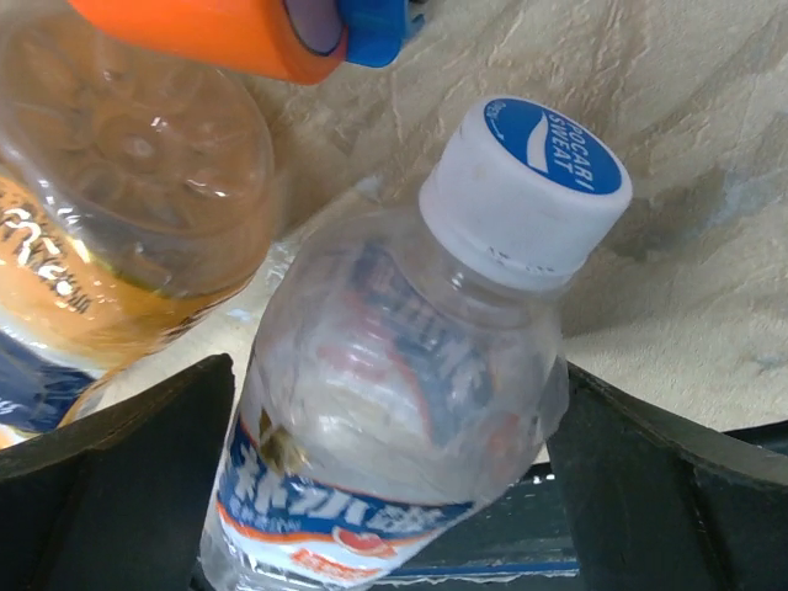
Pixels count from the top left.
Input: What lateral offset do the fingertips have to make up to be aligned with the bottle @ 83,148? Answer in a sentence.
Output: That's 48 mm to the left.
Input: What's the range from the camera to the bottle @ 83,148? Answer in a sentence.
Output: The bottle @ 83,148 sits about 87 mm away.
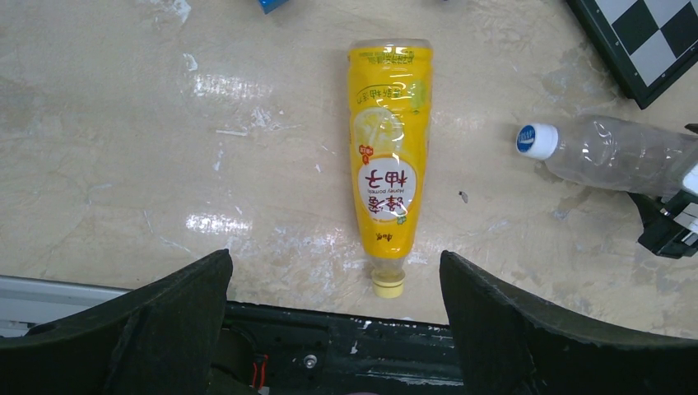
Input: What lateral offset do the fingertips have to make up to be aligned with the yellow plastic bottle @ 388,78? Answer in a sentence.
Output: That's 33 mm to the right.
Input: What's the range from the camera to the yellow plastic bottle? Answer in a sentence.
Output: The yellow plastic bottle sits about 251 mm away.
